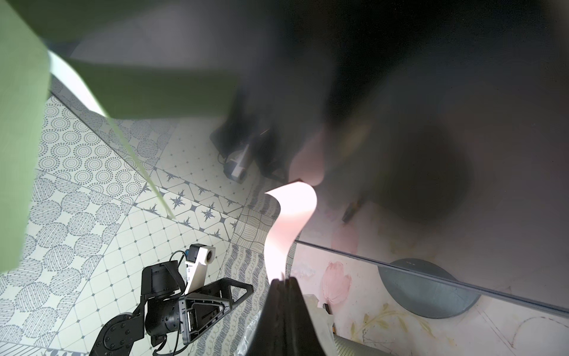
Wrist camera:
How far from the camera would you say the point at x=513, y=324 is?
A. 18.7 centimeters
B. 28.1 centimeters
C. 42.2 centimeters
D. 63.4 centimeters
B
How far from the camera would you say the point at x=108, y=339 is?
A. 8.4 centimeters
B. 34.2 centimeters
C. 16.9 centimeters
B
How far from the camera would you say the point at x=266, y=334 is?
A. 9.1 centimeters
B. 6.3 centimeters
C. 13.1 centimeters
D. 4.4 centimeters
B
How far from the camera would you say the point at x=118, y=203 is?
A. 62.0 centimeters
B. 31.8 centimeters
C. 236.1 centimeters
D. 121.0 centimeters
A
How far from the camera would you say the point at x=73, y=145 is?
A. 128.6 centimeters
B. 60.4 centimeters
B
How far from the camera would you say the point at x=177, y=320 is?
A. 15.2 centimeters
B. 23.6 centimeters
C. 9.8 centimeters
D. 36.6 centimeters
D
